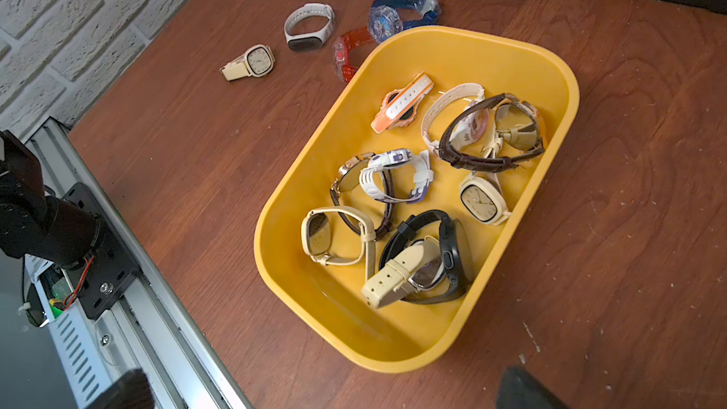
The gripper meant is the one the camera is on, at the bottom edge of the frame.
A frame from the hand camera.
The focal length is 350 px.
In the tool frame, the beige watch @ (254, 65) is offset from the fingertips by 0.100 meters to the left, 0.020 meters up and 0.409 meters forward.
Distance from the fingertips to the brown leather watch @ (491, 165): 0.211 meters.
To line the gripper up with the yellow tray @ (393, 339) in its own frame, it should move 0.047 meters to the right and 0.124 meters down.
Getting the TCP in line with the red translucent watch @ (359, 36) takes 0.030 meters to the right and 0.056 meters up.
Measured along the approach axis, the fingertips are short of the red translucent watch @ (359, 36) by 0.367 meters.
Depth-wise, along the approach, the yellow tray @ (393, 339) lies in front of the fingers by 0.128 meters.
